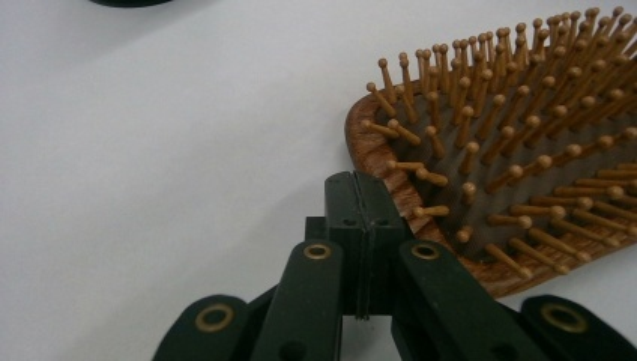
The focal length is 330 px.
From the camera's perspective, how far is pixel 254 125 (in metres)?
0.136

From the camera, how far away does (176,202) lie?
0.385ft

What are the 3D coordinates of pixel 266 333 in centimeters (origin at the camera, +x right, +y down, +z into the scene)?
(-0.8, 2.2, 4.7)

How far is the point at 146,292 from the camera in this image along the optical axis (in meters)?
0.101

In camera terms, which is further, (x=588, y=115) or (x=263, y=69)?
(x=263, y=69)

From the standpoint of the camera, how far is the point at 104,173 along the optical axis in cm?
12.4

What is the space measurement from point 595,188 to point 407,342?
6.9cm

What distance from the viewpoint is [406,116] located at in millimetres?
108

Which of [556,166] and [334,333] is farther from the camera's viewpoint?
[556,166]

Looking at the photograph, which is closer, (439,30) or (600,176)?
(600,176)

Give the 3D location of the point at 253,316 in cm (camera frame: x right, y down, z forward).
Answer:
(-1.1, 2.4, 5.6)

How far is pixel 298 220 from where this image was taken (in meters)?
0.114

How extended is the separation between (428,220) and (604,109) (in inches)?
2.68

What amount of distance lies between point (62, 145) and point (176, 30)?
0.264 ft

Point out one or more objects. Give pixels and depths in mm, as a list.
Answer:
- hairbrush (526, 151): 100 mm

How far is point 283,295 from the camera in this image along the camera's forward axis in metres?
0.054

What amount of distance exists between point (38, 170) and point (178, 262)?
71 millimetres

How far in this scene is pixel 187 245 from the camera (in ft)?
0.358
